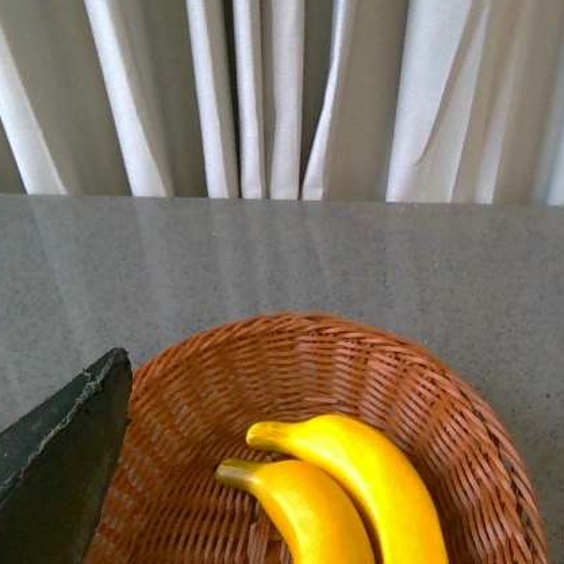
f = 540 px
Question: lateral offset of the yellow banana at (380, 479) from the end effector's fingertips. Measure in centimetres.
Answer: 2.8 right

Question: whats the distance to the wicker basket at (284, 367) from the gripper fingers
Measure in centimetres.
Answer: 27.1

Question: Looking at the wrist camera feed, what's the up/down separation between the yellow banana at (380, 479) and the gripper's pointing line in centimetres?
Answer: 17.0 down

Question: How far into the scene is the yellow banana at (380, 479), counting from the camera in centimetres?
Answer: 27.3

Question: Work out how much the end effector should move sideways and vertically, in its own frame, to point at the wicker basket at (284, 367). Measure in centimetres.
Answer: 2.6 left, then 18.4 down

